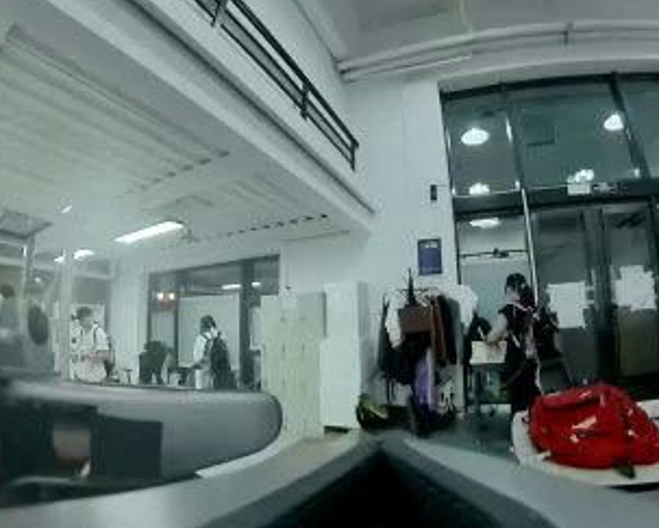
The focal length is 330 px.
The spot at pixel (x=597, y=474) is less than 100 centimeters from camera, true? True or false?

True

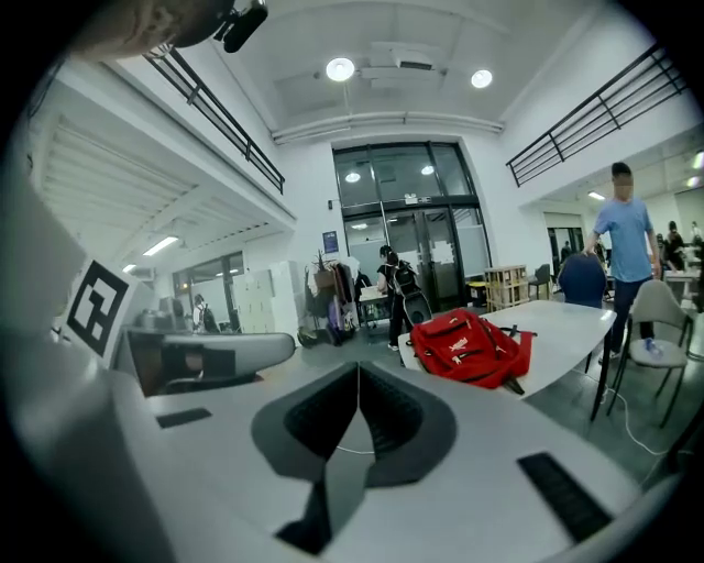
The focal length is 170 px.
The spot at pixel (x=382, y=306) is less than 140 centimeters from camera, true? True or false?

False

